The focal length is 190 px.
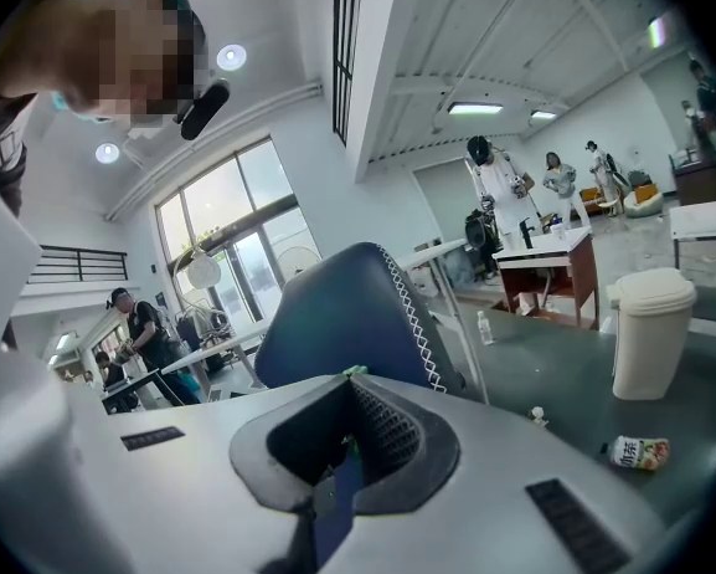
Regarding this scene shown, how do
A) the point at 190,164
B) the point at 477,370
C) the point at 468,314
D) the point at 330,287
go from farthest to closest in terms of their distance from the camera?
the point at 190,164
the point at 468,314
the point at 477,370
the point at 330,287

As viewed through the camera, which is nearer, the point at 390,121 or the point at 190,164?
the point at 390,121

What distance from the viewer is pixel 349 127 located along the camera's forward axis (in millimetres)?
2316

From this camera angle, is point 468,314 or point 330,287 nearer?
point 330,287

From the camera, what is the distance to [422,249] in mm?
3466

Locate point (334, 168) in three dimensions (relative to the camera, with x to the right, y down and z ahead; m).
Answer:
(-0.436, -2.291, 3.264)

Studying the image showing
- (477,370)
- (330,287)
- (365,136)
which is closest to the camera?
(330,287)

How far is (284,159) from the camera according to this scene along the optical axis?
3187 millimetres

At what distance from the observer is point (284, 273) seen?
352.1 cm

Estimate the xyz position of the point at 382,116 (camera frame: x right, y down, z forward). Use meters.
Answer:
(0.368, -2.323, 2.041)

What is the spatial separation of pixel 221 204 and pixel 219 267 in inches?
153.79

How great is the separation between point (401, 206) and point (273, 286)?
115.93 inches

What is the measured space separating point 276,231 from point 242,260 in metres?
0.906

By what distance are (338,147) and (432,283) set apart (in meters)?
3.176

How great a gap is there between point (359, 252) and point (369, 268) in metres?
0.036

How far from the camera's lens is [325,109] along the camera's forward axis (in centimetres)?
313.2

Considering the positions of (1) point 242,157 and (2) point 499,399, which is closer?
(2) point 499,399

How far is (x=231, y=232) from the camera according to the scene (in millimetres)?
3285

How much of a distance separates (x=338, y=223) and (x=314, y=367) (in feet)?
10.860

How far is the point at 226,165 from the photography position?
3215mm

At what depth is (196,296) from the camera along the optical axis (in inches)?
127.67

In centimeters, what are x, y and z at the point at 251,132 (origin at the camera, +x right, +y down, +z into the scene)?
(-220.1, -325.3, 293.0)

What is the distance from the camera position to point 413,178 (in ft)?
11.317
